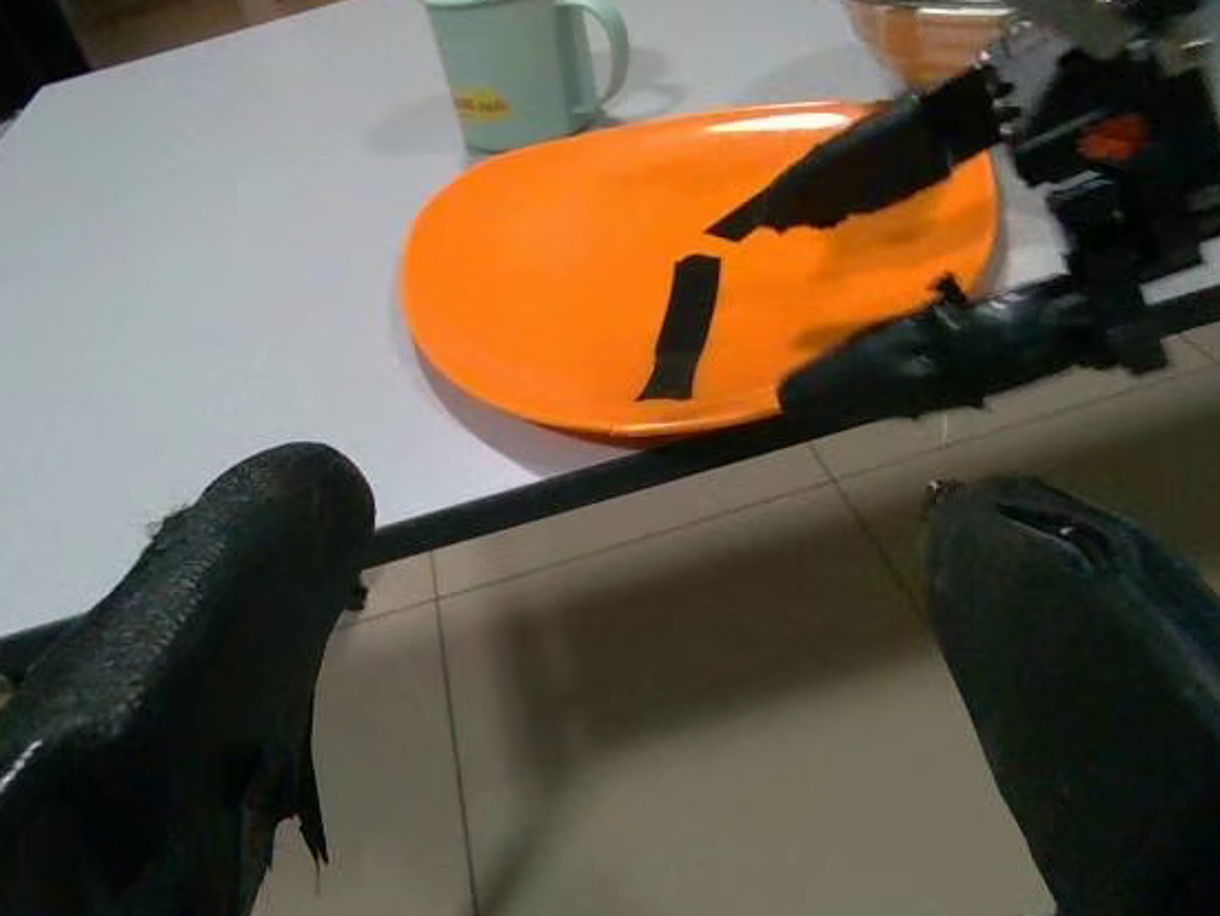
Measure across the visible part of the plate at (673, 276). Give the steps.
True size ~ 20.4 cm
Edges: (411, 326), (996, 216)
Size in the image = sqrt((996 - 411)**2 + (326 - 216)**2) = 595 px
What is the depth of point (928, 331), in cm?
21.1
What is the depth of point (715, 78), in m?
0.49
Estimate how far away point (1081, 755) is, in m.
0.07
